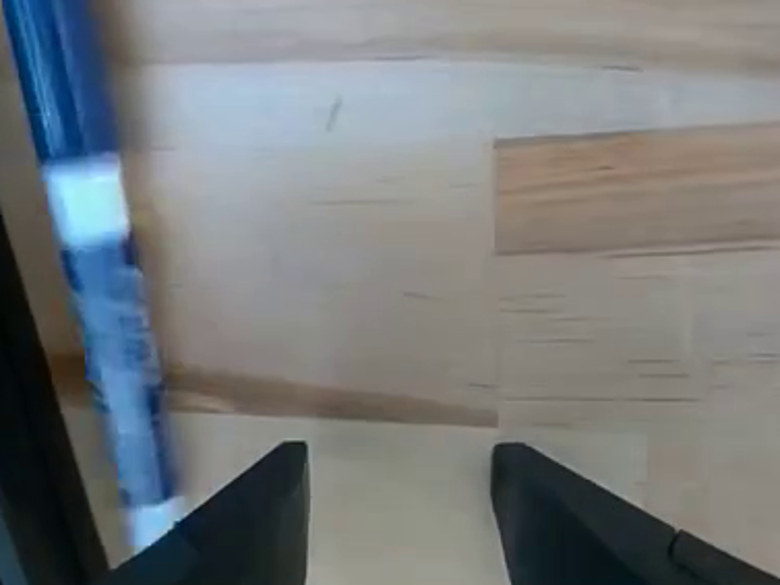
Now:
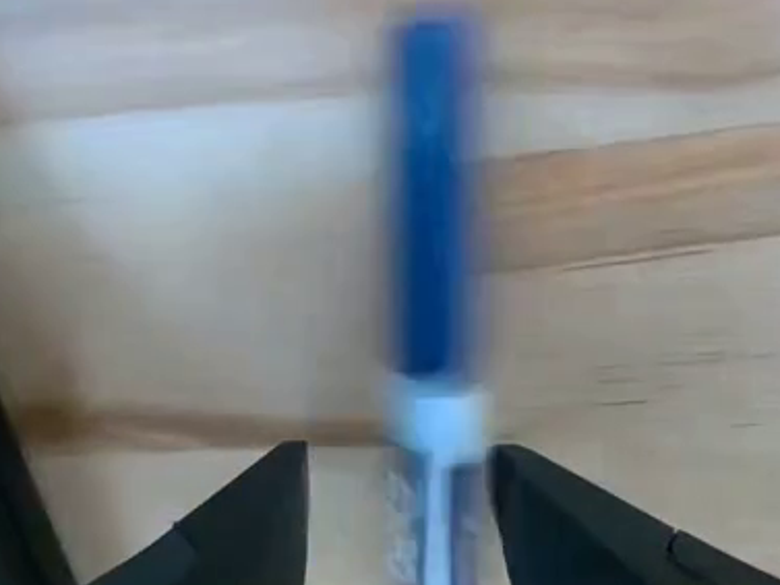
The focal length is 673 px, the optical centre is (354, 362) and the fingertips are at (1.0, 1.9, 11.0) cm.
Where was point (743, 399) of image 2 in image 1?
out of view
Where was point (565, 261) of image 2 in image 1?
[618, 247]
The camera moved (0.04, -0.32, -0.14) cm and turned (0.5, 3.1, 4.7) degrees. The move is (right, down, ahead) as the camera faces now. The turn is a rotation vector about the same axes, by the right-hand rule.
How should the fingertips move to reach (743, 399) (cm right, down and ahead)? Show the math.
Same point in image 1: out of view, so can't triangulate
Depth ≈ 9.8 cm
Right of the camera = (x − centre x) × depth / focal length = (743 − 354) × 9.8 / 673 = 5.7 cm
Down from the camera = (y − centre y) × depth / focal length = (399 − 362) × 9.8 / 673 = 0.5 cm
Offset = (right, down, depth) − fingertips = (5.7, 0.5, 9.8) − (1.0, 1.9, 11.0) = (4.7, -1.4, -1.2) cm
Between the fingers? maybe
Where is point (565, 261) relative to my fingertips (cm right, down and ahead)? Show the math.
Same point in image 1: (618, 247)
Lens distortion: small
With the camera's turn undone = (618, 247) rotated by (-0.5, -3.1, -4.7) degrees = (567, 236)
Disparity in y = 236 − 261 = -25 px
Pixels from centre = 236 − 362 = -126 px
Depth = (focal length × move down − pixels from centre × move ahead) / disparity = (673 × (-0.32) − (-126) × (-0.14)) / (-25) = (-215.36 − 17.64) / (-25) = -233 / (-25) = 9.3 cm
Right of the camera = (x − centre x) × depth / focal length = (565 − 354) × 9.3 / 673 = 2.9 cm
Down from the camera = (y − centre y) × depth / focal length = (261 − 362) × 9.3 / 673 = -1.4 cm
Offset = (right, down, depth) − fingertips = (2.9, -1.4, 9.3) − (1.0, 1.9, 11.0) = (1.9, -3.3, -1.7) cm
Between the fingers? no
